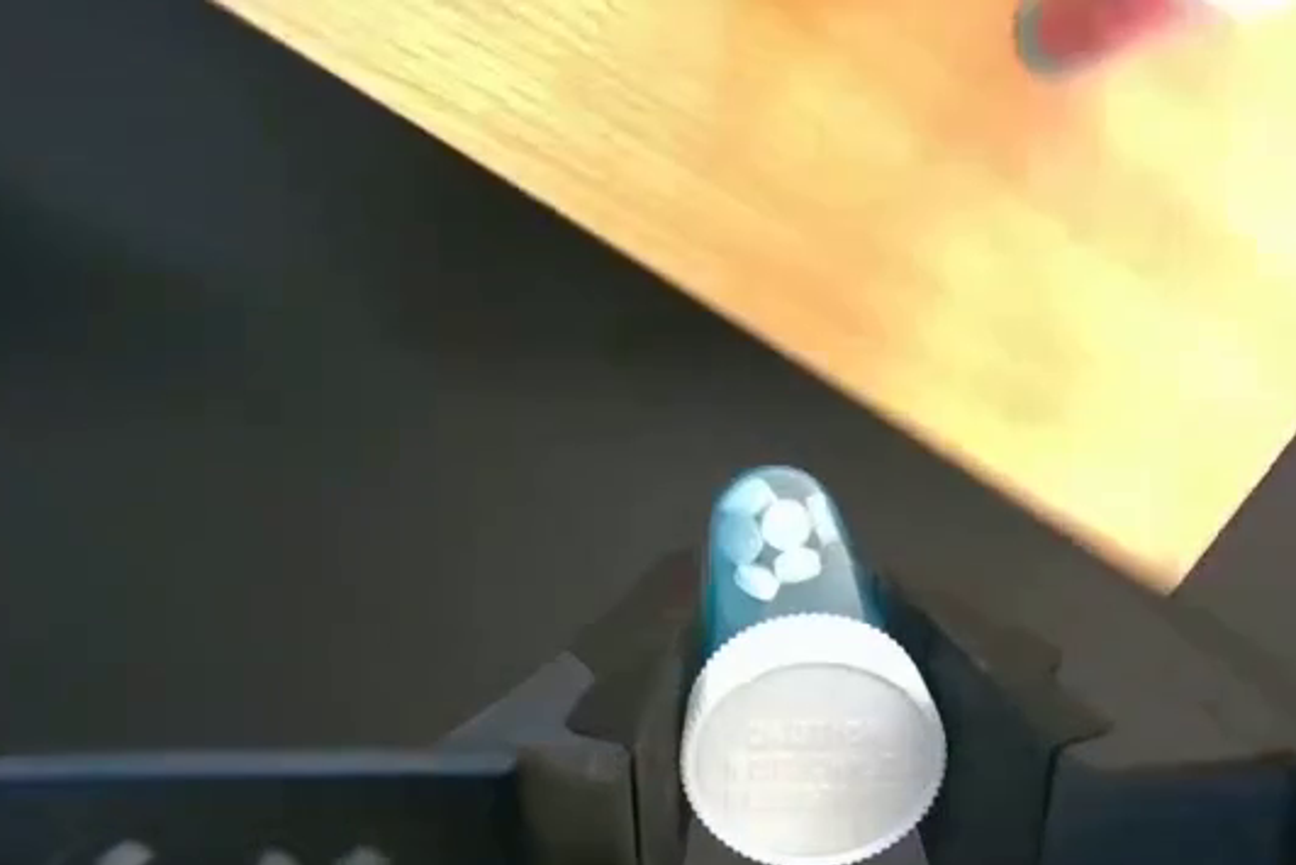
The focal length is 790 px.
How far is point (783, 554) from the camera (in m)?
0.096
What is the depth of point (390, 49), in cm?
17.4
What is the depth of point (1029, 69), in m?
0.178
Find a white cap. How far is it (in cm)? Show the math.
Position in the image: (812, 751)
Edge pixels: (683, 741), (943, 741)
Apparent size = 943 - 683 = 260 px
Physical size: about 2.5 cm
Depth = focal length * physical size / apparent size = 790 * 2.5 / 260 = 7.6 cm
